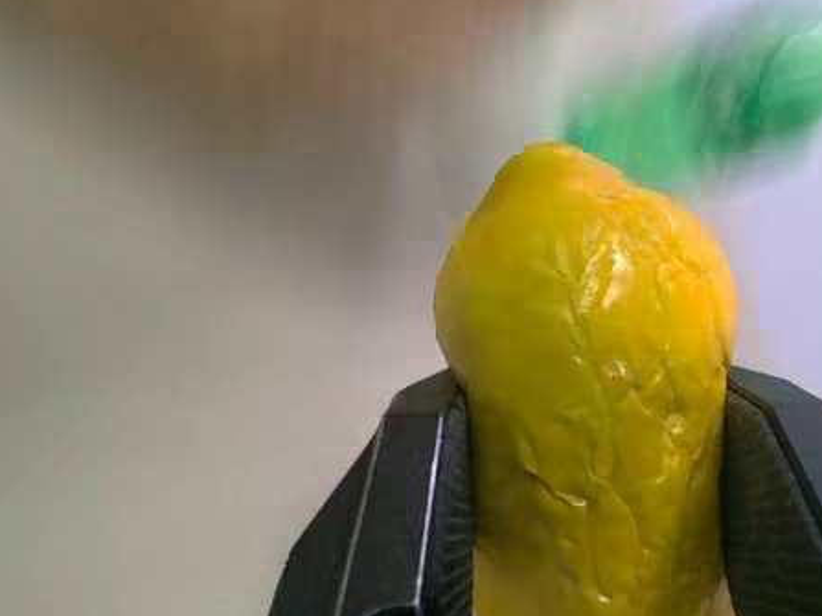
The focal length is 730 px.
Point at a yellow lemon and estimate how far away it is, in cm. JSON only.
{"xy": [587, 513], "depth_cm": 7.7}
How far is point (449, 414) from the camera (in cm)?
7.8
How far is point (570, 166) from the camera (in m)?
0.089
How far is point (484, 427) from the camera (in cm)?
8.1
